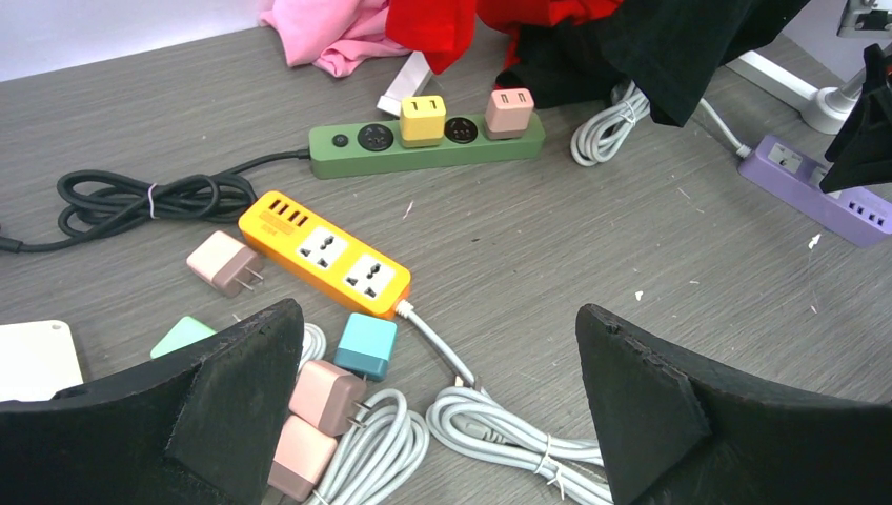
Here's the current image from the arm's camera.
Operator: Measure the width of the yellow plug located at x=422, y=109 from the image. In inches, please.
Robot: 1.6
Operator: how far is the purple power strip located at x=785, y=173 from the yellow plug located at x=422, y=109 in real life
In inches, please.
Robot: 16.1
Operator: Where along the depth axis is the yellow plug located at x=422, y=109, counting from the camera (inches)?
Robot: 16.5
